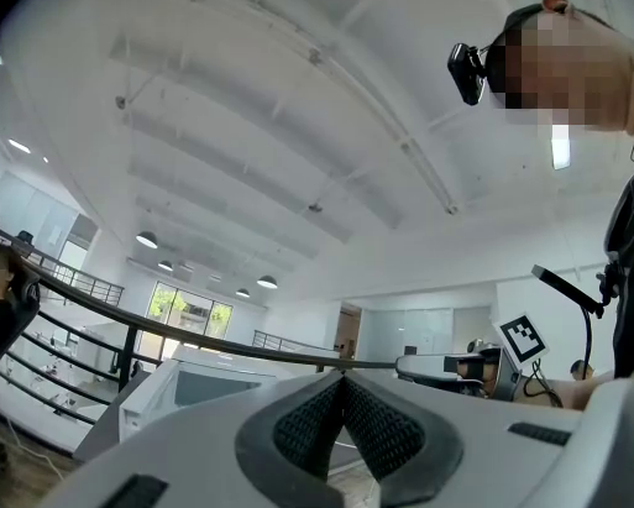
Judging by depth only, is pixel [498, 165] nearer to the viewer than pixel [338, 276]? Return JSON. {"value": true}
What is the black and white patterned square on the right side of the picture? A square fiducial marker
Which is nearer in depth, pixel [220, 305] or pixel [371, 108]? Return JSON. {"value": "pixel [371, 108]"}
Do you think pixel [448, 375] or the point at pixel [203, 386] is closer to the camera? Return JSON. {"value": "pixel [448, 375]"}
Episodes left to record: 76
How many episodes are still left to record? 76 episodes
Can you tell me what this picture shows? A wide-angle view from a gripper in a bright, white indoor space with railings and hanging lamps, with a person wearing a head-mounted device at the upper right.
Estimate the distance from the camera to pixel [476, 286]. I need it in centimeters. Return JSON. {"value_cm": 213}
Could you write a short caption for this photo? A gripper's-eye view of a lofty white room beside a curved railing.
